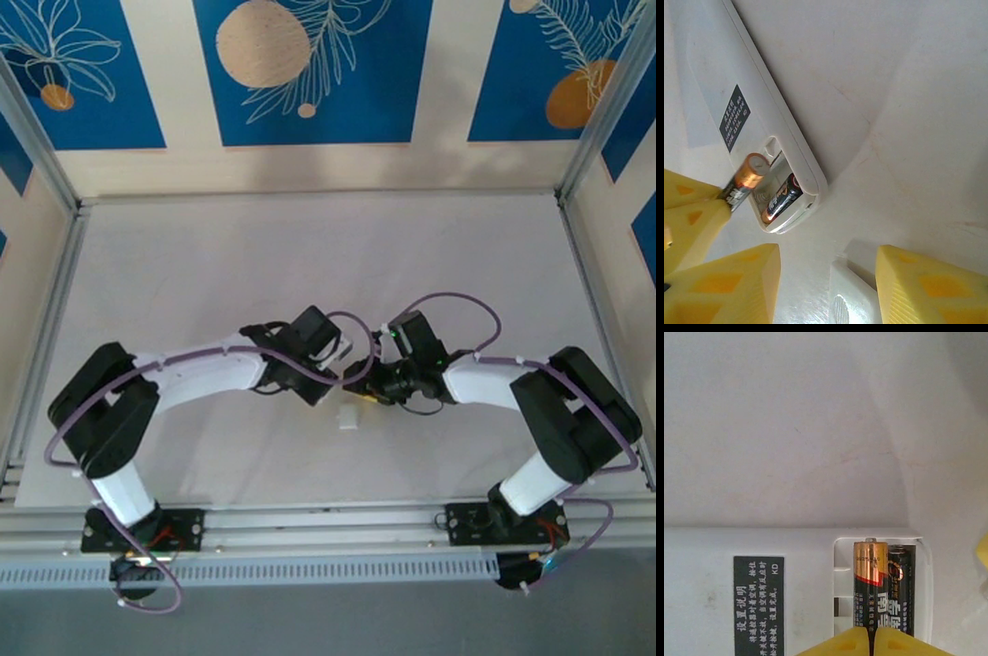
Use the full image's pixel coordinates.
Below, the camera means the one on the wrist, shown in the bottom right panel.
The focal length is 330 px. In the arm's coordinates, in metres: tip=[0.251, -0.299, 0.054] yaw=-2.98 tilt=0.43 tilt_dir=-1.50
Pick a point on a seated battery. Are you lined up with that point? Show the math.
Seated battery: at (901, 591)
Going straight down, the gripper lands at: (868, 609)
Gap right in the picture ≈ 0.011 m
Gap up in the picture ≈ 0.011 m
Picture right, in the arm's axes = (cos(yaw), sin(yaw)) = (cos(-2.98), sin(-2.98)) = (-0.987, -0.161)
Picture up, in the arm's axes = (-sin(yaw), cos(yaw)) = (0.161, -0.987)
Move = gap right · picture right + gap up · picture up = 0.011 · (-0.987, -0.161) + 0.011 · (0.161, -0.987) = (-0.009, -0.013) m
Target = tip + move = (0.251, -0.299) + (-0.009, -0.013) = (0.242, -0.312) m
Distance to move = √((-0.009)² + (-0.013)²) = 0.016 m
Lined up (within 0.02 m)? 0.016 < 0.02, so yes
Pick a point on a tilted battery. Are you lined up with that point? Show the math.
Tilted battery: at (869, 575)
Going straight down, the gripper lands at: (868, 609)
Gap right in the picture ≈ -0.001 m
Gap up in the picture ≈ 0.019 m
Picture right, in the arm's axes = (cos(yaw), sin(yaw)) = (cos(-2.98), sin(-2.98)) = (-0.987, -0.161)
Picture up, in the arm's axes = (-sin(yaw), cos(yaw)) = (0.161, -0.987)
Move = gap right · picture right + gap up · picture up = -0.001 · (-0.987, -0.161) + 0.019 · (0.161, -0.987) = (0.004, -0.019) m
Target = tip + move = (0.251, -0.299) + (0.004, -0.019) = (0.255, -0.318) m
Distance to move = √(0.004² + (-0.019)²) = 0.019 m
Lined up (within 0.02 m)? 0.019 < 0.02, so yes
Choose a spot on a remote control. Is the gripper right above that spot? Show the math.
Remote control: at (685, 609)
Going straight down, the gripper lands at: (868, 609)
Gap right in the picture ≈ -0.063 m
Gap up in the picture ≈ 0.007 m
Picture right, in the arm's axes = (cos(yaw), sin(yaw)) = (cos(-2.98), sin(-2.98)) = (-0.987, -0.161)
Picture up, in the arm's axes = (-sin(yaw), cos(yaw)) = (0.161, -0.987)
Move = gap right · picture right + gap up · picture up = -0.063 · (-0.987, -0.161) + 0.007 · (0.161, -0.987) = (0.063, 0.003) m
Target = tip + move = (0.251, -0.299) + (0.063, 0.003) = (0.314, -0.296) m
Distance to move = √(0.063² + 0.003²) = 0.063 m
Lined up (within 0.02 m)? 0.063 ≥ 0.02, so no
